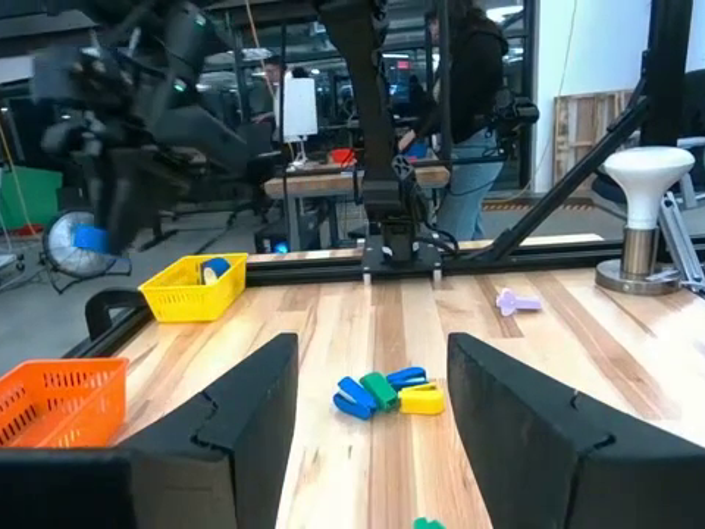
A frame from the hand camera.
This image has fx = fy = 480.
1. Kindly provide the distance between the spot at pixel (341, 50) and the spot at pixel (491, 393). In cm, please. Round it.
61 centimeters
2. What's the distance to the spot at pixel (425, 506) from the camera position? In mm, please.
318 millimeters
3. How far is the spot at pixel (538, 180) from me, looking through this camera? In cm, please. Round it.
474 centimeters
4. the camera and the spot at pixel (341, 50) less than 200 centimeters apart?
Yes
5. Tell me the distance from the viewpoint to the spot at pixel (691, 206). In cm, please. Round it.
262 centimeters
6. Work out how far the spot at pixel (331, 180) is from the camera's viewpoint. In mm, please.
2022 millimeters
